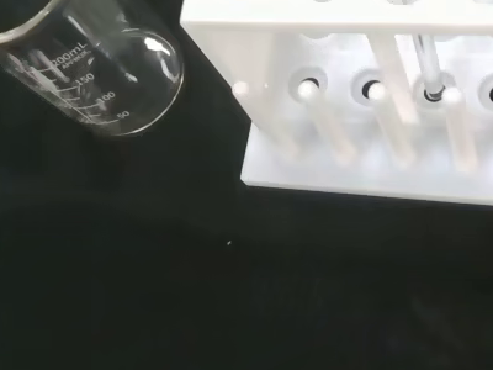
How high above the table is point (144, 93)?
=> 18 millimetres
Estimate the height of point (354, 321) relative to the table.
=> 0 millimetres
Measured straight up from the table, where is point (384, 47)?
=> 74 millimetres
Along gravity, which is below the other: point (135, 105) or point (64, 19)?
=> Point (135, 105)
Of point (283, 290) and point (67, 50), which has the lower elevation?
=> Point (283, 290)
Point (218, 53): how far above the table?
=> 66 millimetres
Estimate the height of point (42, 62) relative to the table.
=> 70 millimetres
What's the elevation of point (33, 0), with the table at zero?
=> 53 millimetres
